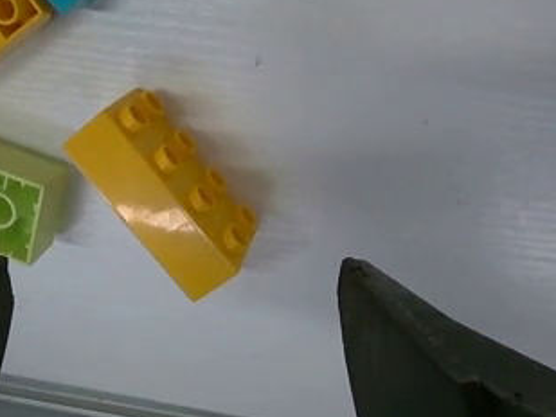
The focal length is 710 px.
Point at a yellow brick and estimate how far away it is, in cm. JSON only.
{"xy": [144, 164], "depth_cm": 20.7}
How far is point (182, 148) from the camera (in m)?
0.221
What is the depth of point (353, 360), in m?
0.131
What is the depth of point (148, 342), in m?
0.266
